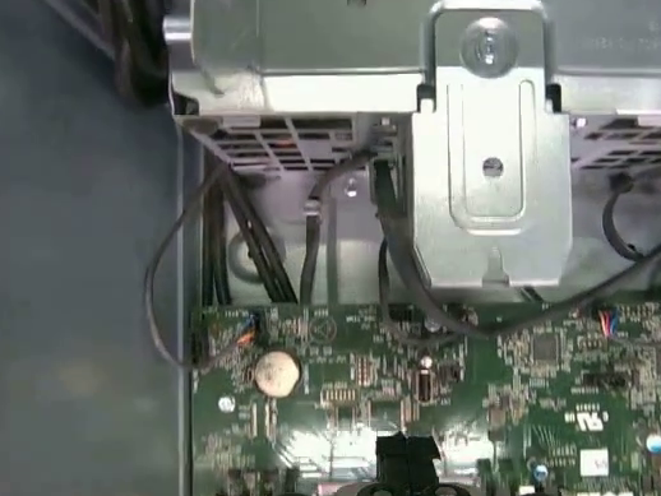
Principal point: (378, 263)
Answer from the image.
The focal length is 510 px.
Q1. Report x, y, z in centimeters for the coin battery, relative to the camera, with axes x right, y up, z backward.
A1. (-4.5, -5.0, -22.7)

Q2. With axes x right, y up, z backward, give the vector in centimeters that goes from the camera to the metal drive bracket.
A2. (3.5, 3.7, -15.4)

